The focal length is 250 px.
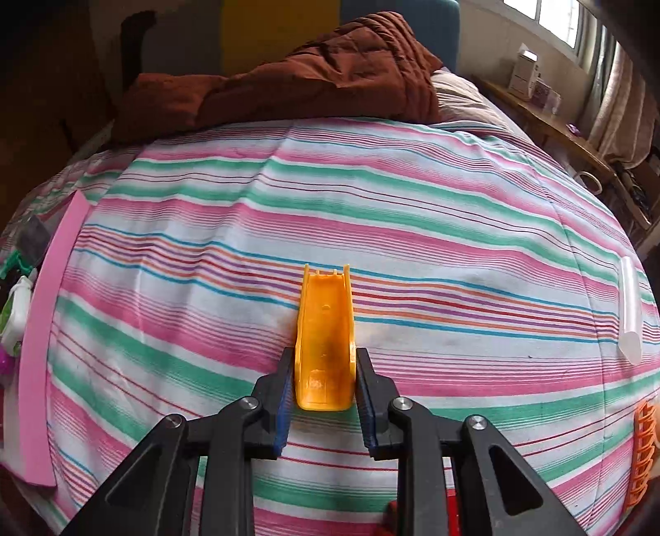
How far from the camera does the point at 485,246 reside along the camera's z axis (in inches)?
6.50

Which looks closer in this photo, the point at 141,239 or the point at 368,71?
the point at 141,239

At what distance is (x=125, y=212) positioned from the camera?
0.179m

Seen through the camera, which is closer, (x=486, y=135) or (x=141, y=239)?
(x=141, y=239)

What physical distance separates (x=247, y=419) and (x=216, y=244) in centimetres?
12.4

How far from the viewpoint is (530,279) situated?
5.90 inches

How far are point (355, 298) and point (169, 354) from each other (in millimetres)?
112

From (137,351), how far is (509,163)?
41.9 centimetres

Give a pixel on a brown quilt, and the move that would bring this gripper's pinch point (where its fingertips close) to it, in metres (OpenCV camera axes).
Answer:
[309, 70], offset (-0.020, -0.303, 0.096)

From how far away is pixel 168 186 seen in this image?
196mm

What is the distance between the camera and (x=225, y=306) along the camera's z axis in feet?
0.453

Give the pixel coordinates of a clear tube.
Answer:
(629, 309)

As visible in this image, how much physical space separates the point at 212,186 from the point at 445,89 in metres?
0.437

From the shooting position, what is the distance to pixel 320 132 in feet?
0.784

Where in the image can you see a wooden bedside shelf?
(578, 139)

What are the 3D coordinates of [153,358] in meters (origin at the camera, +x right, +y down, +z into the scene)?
(-0.098, 0.040, 0.118)

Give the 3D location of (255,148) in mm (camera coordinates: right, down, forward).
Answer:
(-70, -142, 224)

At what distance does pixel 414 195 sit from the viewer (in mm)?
188

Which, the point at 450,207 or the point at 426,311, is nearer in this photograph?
the point at 426,311

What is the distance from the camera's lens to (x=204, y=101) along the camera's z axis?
23.1cm
